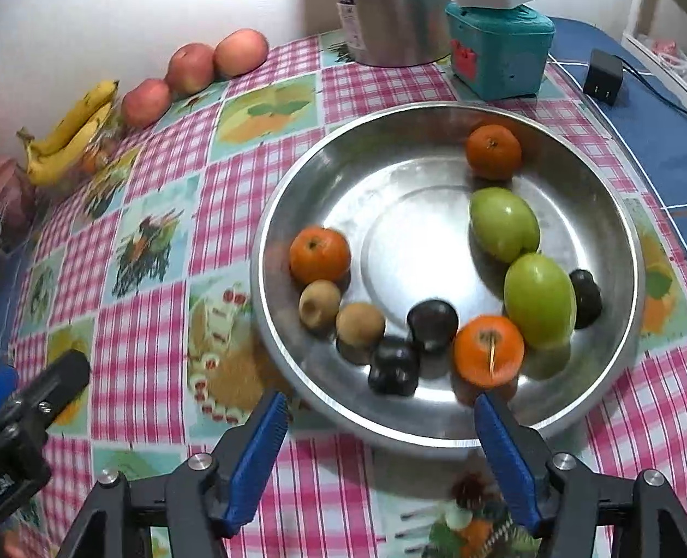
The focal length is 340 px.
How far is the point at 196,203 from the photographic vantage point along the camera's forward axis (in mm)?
281

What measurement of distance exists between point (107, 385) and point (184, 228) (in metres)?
0.153

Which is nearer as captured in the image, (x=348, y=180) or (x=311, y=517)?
(x=311, y=517)

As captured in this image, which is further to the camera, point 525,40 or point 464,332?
point 525,40

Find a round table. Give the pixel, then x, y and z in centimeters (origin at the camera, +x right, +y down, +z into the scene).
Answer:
(282, 534), at (-3.9, 14.1, 14.6)

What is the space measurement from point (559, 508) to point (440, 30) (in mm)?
393

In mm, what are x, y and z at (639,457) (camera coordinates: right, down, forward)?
(163, 96, 110)

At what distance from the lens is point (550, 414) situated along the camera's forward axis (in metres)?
0.122

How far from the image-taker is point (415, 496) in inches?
5.58

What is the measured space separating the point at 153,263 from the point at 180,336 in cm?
8.5

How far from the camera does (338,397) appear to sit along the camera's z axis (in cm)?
15.2

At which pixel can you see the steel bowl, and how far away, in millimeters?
[326,196], 231 millimeters

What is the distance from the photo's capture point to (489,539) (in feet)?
0.385

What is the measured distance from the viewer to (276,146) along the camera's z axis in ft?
0.937

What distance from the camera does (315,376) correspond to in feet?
0.527

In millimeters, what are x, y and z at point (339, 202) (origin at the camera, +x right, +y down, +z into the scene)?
(-4, -54, 234)

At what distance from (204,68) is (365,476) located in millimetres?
500

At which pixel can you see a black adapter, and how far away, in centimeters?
[603, 77], 21.1 centimeters

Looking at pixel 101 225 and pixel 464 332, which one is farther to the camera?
pixel 101 225

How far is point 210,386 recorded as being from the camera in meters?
0.203

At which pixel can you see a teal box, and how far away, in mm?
[500, 49], 202 mm
